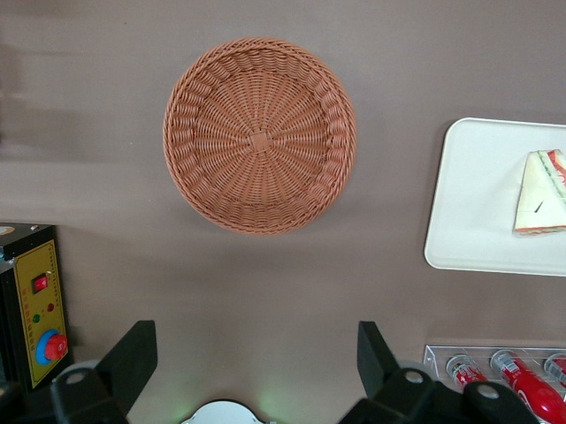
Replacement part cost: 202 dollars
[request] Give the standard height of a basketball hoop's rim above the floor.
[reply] A standard basketball rim is 10 feet, or about 3.05 metres, above the floor.
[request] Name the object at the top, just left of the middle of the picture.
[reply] A round wicker basket
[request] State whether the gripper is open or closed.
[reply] Open
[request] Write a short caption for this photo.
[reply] Tabletop seen from a robot's wrist
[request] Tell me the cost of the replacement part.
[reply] The replacement part costs 202 dollars.
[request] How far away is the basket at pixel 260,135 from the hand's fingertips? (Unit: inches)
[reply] About 17.2 inches.
